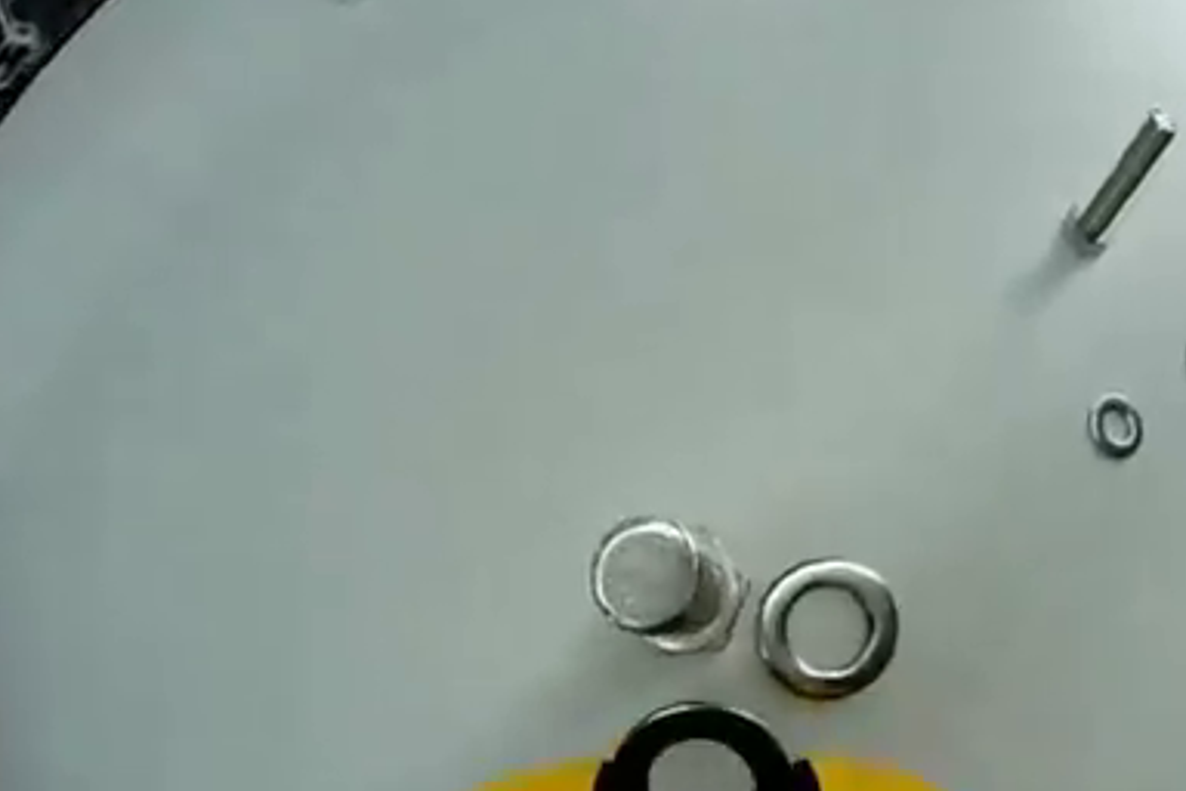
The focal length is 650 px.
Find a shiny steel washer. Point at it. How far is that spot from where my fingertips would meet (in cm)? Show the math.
Where the fingertips would meet: pixel (682, 730), depth ≈ 12.4 cm
Shiny steel washer: pixel (869, 591), depth ≈ 16.0 cm
Forward = object depth − fingertip depth = 16.0 − 12.4 = 3.6 cm
Right of the fingertips ≈ 4.7 cm
Down from the fingertips ≈ -2.2 cm
Total distance = √(forward² + right² + down²) = √(3.6² + 4.7² + (-2.2)²) = 6.3 cm
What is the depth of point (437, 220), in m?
0.208
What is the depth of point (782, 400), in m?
0.182
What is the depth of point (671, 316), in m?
0.191
